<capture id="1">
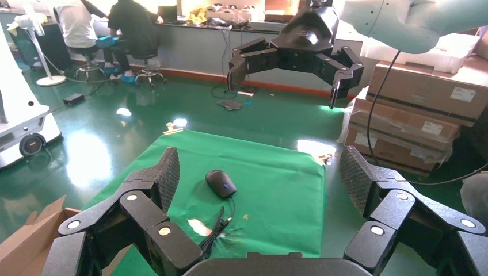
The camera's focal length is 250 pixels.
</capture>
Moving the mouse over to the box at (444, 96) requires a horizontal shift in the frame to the right.
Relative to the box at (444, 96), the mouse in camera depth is closer.
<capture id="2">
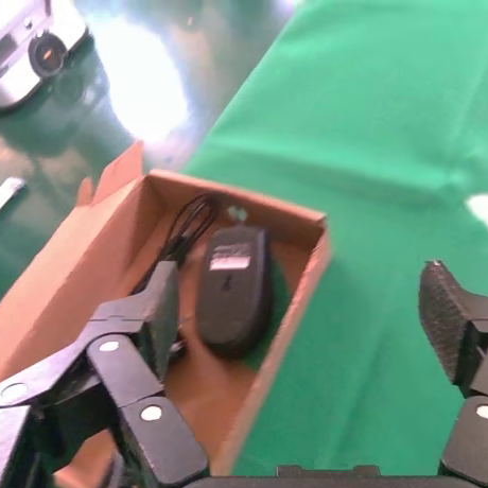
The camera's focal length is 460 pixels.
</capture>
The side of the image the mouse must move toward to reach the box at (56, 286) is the left.
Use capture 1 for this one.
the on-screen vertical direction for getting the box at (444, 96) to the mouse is down
